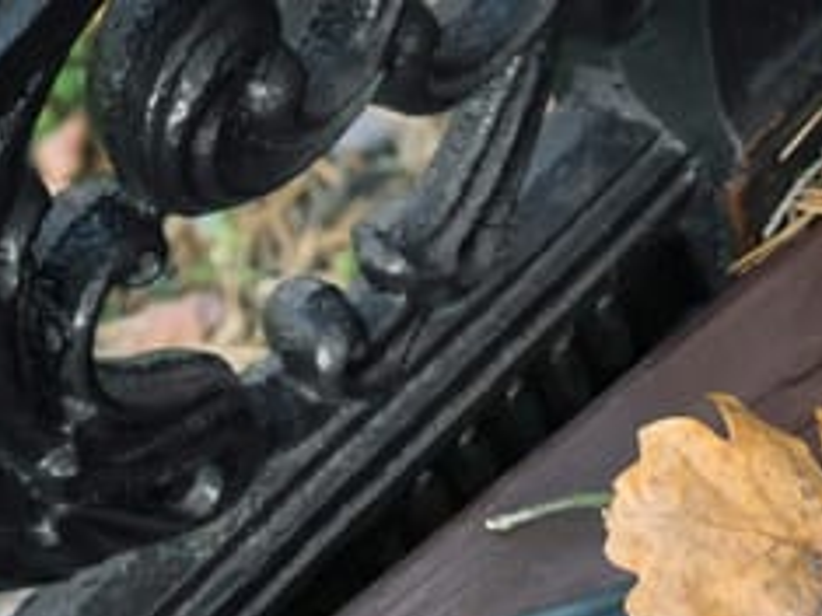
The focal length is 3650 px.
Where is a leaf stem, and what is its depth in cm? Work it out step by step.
Location: (547, 509)
Edges: (484, 526), (613, 495)
Size in pixels = √((613 - 484)² + (526 - 495)²) = 133 px
True size ≈ 2.7 cm
Depth = focal length × true size / size in pixels = 3650 × 2.7 / 133 = 74.1 cm
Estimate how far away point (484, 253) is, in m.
0.792
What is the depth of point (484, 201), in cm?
78.3
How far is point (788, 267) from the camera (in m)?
0.787
